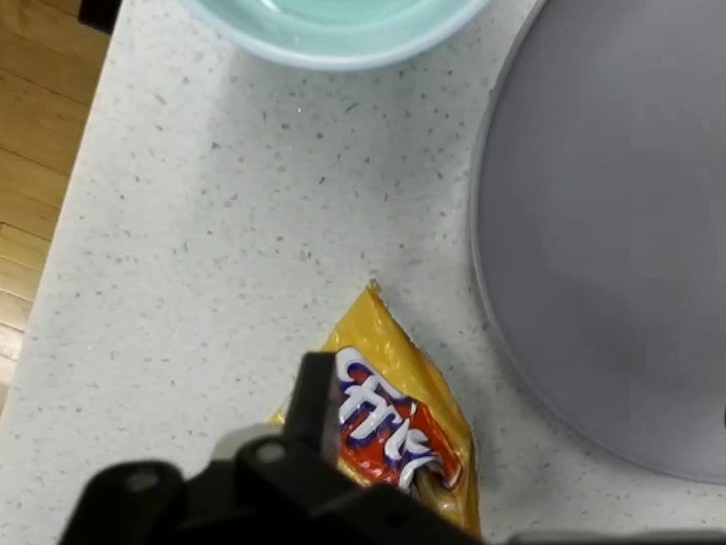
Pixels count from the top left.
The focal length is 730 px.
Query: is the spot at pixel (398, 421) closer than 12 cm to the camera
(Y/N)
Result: N
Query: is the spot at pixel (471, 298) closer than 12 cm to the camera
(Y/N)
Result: N
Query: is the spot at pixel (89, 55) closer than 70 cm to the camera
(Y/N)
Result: N
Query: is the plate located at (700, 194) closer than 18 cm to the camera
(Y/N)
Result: N
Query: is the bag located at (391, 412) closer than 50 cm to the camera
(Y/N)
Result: Y
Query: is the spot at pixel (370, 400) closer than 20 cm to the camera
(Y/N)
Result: N
